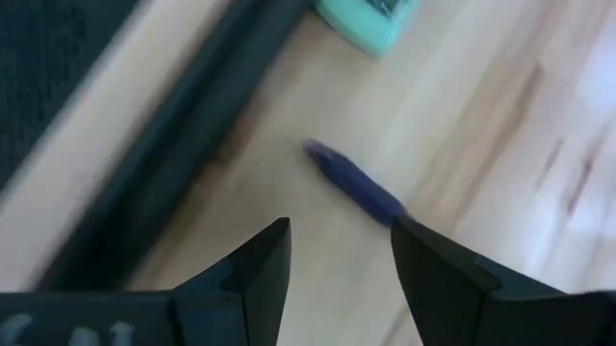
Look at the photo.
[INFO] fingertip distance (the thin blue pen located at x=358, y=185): 0.7 in
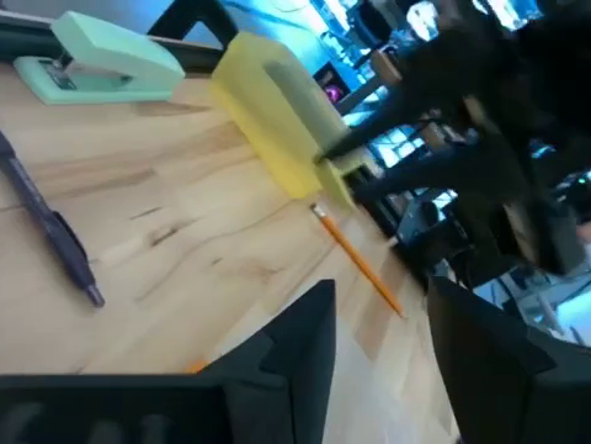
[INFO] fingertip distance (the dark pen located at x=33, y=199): 8.1 in
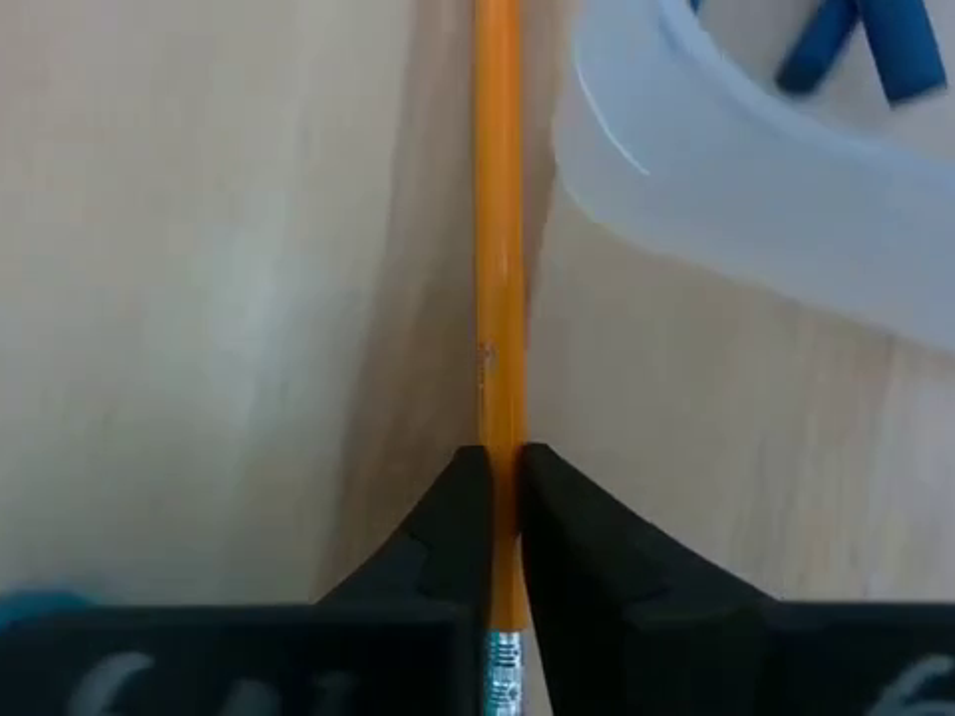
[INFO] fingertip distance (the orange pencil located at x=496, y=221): 1.7 in
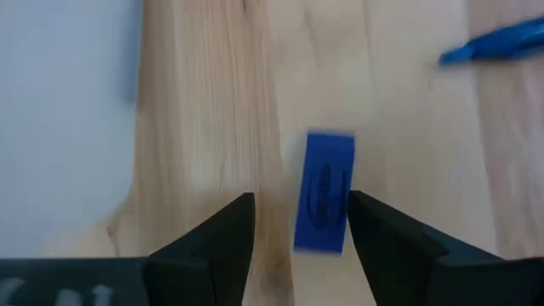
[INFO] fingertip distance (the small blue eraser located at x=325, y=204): 0.4 in
